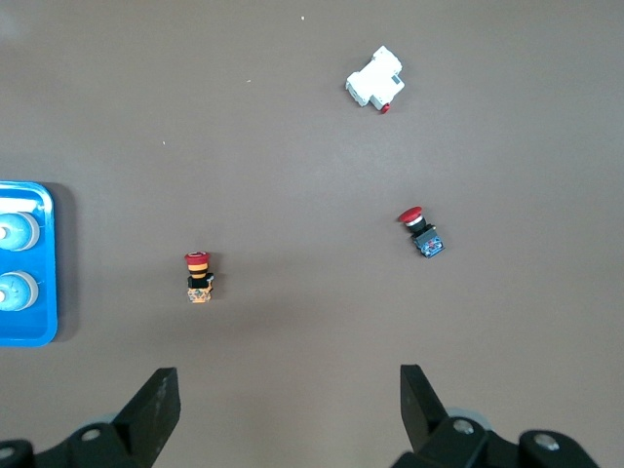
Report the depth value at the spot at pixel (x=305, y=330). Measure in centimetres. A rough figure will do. 63
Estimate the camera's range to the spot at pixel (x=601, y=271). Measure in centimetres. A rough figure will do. 62
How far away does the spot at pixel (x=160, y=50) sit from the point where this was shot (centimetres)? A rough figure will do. 58
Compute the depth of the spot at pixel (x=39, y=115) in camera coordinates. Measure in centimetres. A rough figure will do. 59
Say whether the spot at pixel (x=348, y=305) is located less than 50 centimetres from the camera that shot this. no
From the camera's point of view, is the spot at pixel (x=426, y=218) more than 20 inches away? yes
